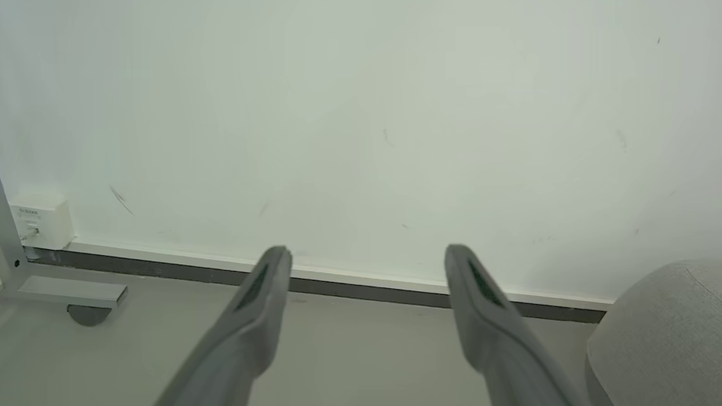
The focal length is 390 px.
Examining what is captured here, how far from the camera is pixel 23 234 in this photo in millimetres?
676

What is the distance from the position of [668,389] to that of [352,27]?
67.2cm

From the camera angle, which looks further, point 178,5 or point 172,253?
point 172,253

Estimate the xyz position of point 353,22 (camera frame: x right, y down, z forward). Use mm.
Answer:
(-12, -272, 591)

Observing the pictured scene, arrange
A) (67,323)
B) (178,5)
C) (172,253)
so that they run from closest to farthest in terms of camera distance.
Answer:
(178,5) < (67,323) < (172,253)

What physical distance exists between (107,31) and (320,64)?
12.95 inches

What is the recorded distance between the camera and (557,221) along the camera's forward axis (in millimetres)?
760

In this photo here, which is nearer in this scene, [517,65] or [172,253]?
[517,65]

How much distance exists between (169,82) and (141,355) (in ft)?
1.494

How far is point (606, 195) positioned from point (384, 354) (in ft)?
1.733

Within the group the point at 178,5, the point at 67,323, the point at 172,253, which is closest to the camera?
the point at 178,5

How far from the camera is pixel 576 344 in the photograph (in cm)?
81.4

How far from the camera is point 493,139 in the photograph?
26.76 inches

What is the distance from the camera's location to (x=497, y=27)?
23.64 inches

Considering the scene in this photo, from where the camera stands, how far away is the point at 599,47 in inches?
24.22

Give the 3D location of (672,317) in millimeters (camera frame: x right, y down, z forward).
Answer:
(425, 156, 501)

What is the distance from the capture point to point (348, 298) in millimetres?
830

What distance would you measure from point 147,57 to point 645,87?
816mm

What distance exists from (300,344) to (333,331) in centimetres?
7.3

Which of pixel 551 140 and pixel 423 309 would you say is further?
pixel 423 309

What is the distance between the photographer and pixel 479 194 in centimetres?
72.7

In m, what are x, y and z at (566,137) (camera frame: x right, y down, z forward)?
(0.364, -0.116, 0.681)

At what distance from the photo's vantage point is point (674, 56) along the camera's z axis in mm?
622
